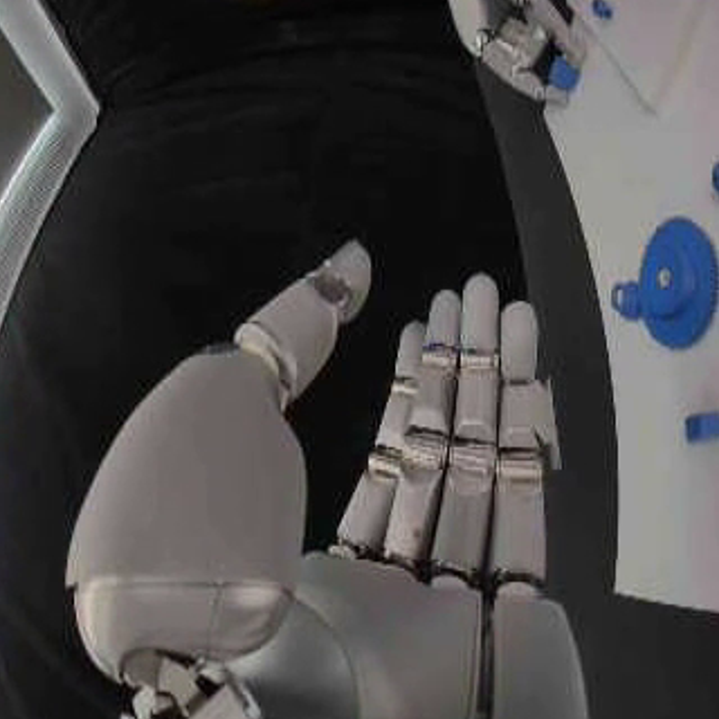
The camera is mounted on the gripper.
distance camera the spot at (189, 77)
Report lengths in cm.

about 101.7 cm

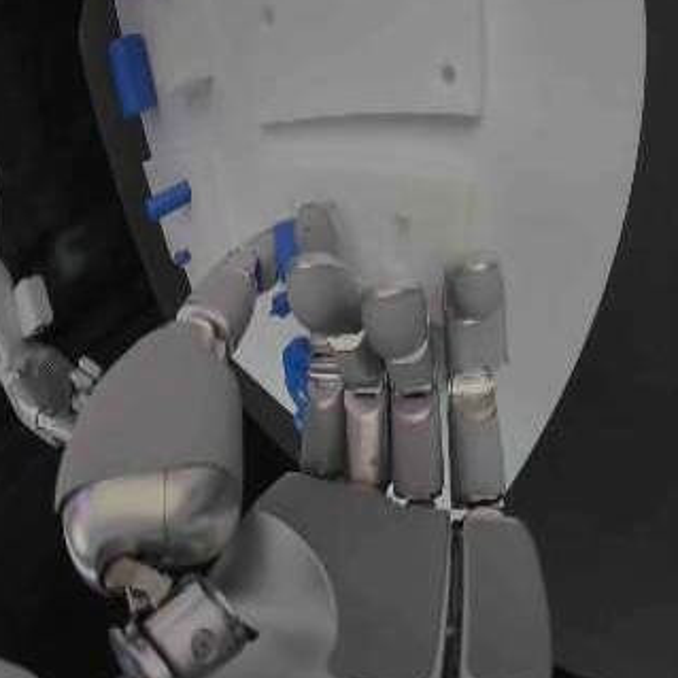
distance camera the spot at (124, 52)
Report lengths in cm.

about 14.6 cm

